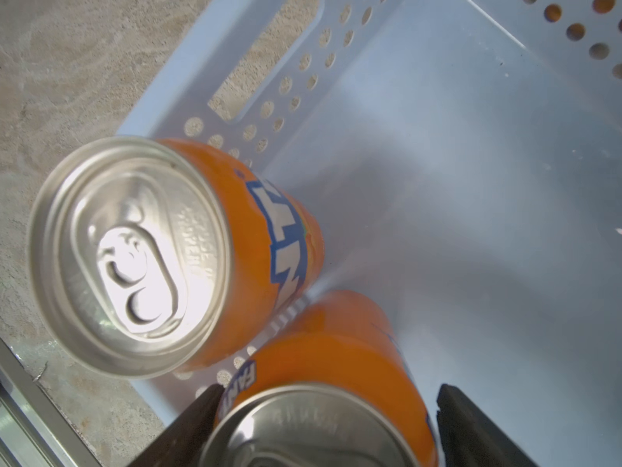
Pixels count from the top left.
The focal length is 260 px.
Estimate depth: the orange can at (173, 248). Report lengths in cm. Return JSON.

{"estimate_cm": 6.3}

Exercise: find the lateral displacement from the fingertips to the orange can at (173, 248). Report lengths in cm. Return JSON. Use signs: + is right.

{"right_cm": -3.9}

